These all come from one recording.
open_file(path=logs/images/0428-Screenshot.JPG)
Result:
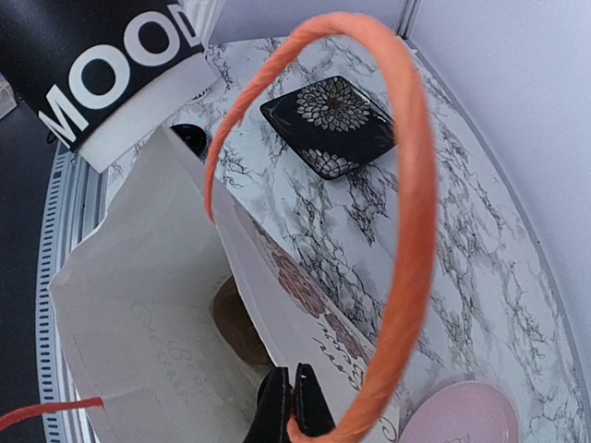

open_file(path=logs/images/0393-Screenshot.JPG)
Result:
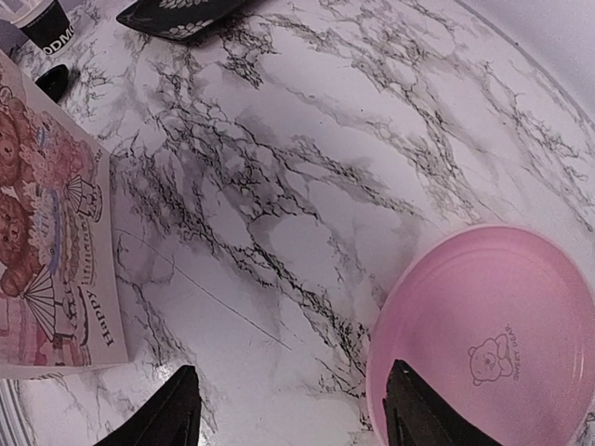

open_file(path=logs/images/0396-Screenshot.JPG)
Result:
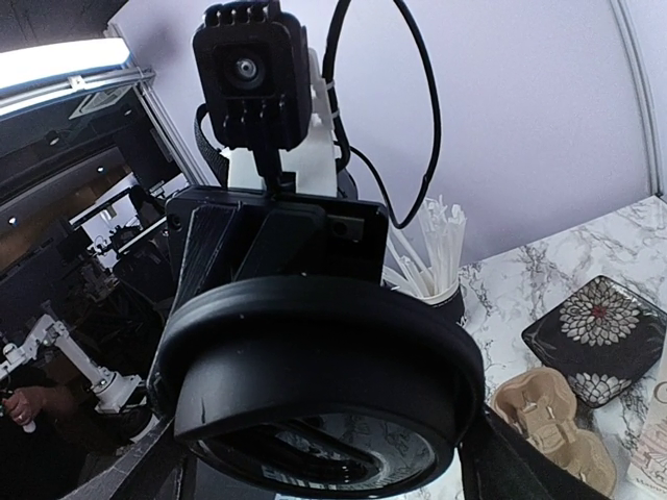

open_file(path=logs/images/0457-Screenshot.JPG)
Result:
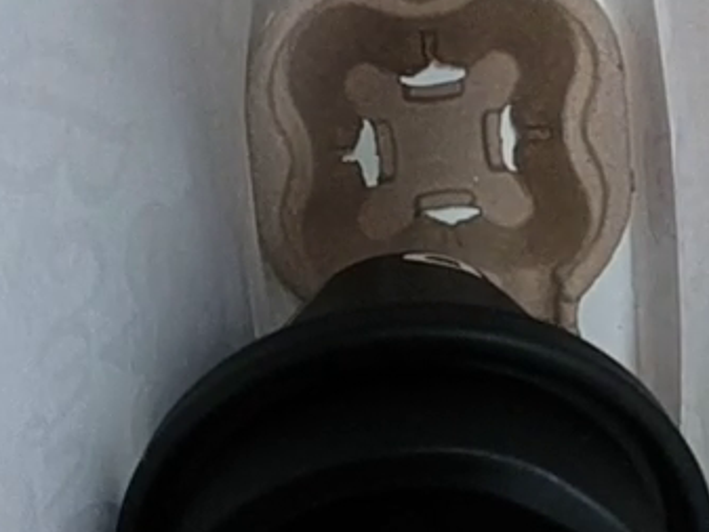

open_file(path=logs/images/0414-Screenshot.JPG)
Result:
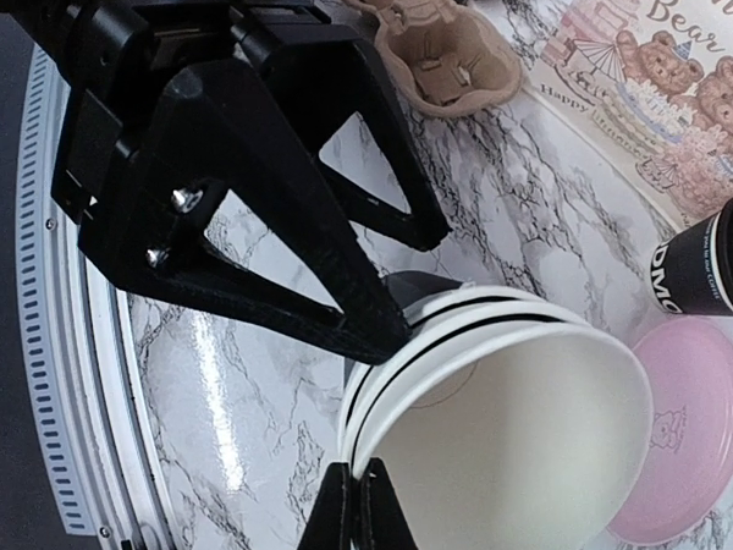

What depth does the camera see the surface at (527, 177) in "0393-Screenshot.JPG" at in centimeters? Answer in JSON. {"value_cm": 23.8}
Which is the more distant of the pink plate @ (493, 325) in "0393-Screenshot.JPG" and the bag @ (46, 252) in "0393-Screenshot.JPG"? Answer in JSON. {"value": "pink plate"}
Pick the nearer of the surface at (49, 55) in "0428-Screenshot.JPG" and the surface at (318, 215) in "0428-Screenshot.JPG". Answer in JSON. {"value": "surface at (49, 55) in \"0428-Screenshot.JPG\""}
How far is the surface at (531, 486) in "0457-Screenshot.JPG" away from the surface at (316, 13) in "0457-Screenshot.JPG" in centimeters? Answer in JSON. {"value_cm": 14.7}
